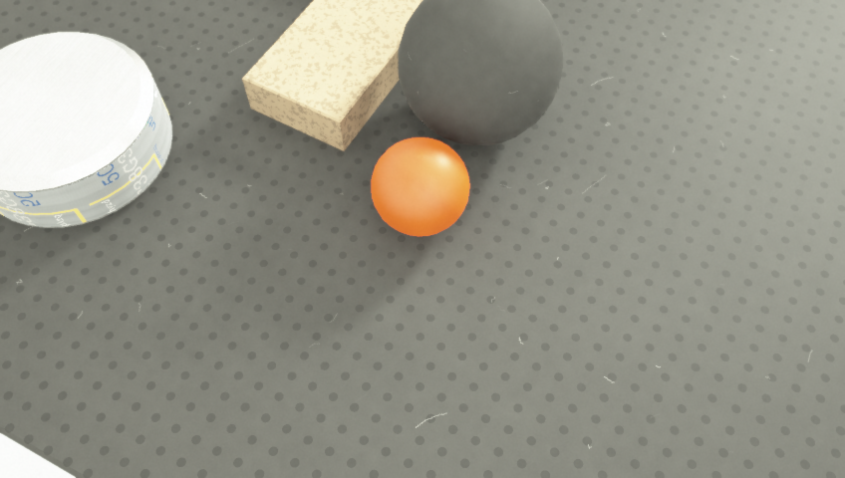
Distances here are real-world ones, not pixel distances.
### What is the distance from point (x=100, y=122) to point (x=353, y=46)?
113 mm

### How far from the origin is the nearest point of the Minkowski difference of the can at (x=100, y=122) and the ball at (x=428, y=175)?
94 mm

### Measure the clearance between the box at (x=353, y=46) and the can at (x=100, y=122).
36 mm

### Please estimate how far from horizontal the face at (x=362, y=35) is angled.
0 deg

